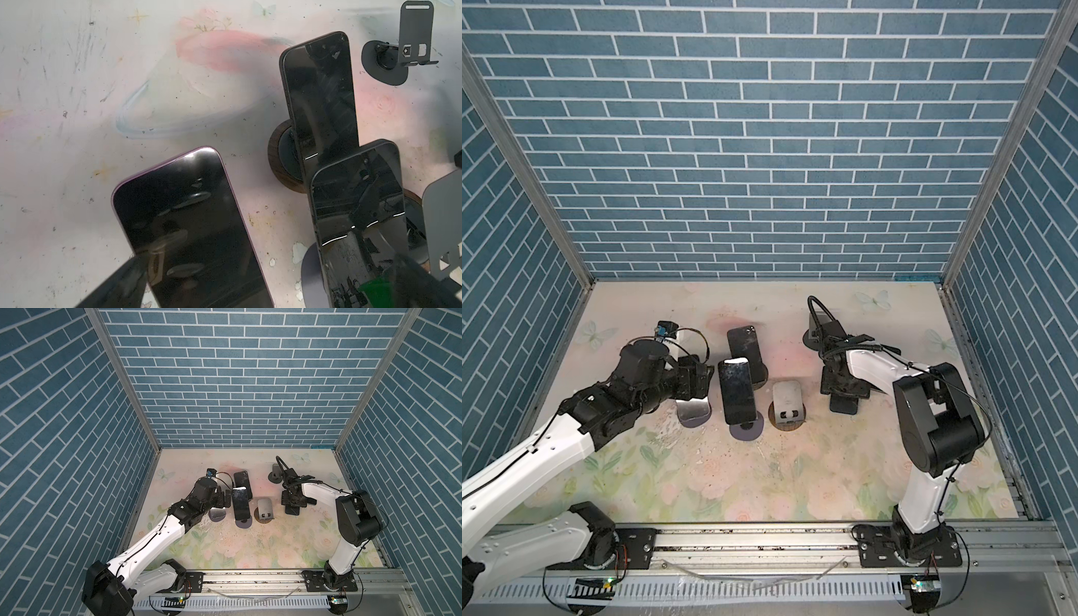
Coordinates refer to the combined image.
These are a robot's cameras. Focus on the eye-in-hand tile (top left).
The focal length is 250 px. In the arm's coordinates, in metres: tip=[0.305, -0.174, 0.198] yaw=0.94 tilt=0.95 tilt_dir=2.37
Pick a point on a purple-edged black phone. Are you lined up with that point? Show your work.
Purple-edged black phone: at (190, 236)
Going straight down, the gripper lands at: (237, 264)
Error right in the image ≈ -0.034 m
Error up in the image ≈ 0.016 m
Image right, in the arm's axes = (cos(yaw), sin(yaw)) = (cos(0.94), sin(0.94)) = (0.590, 0.808)
Image up, in the arm's axes = (-sin(yaw), cos(yaw)) = (-0.808, 0.590)
Move = error right · image right + error up · image up = -0.034 · (0.590, 0.808) + 0.016 · (-0.808, 0.590) = (-0.033, -0.018) m
Goal = tip + move = (0.305, -0.174) + (-0.033, -0.018) = (0.272, -0.192) m
Length of the move = √((-0.033)² + (-0.018)²) = 0.038 m
Lined up (within 0.02 m)? 0.038 ≥ 0.02, so no
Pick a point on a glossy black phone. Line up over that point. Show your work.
Glossy black phone: at (358, 225)
Going straight down, the gripper lands at: (237, 264)
Error right in the image ≈ 0.079 m
Error up in the image ≈ 0.021 m
Image right, in the arm's axes = (cos(yaw), sin(yaw)) = (cos(0.94), sin(0.94)) = (0.590, 0.808)
Image up, in the arm's axes = (-sin(yaw), cos(yaw)) = (-0.808, 0.590)
Move = error right · image right + error up · image up = 0.079 · (0.590, 0.808) + 0.021 · (-0.808, 0.590) = (0.030, 0.076) m
Goal = tip + move = (0.305, -0.174) + (0.030, 0.076) = (0.335, -0.098) m
Length of the move = √(0.030² + 0.076²) = 0.082 m
Lined up before moving (within 0.02 m)? 0.082 ≥ 0.02, so no
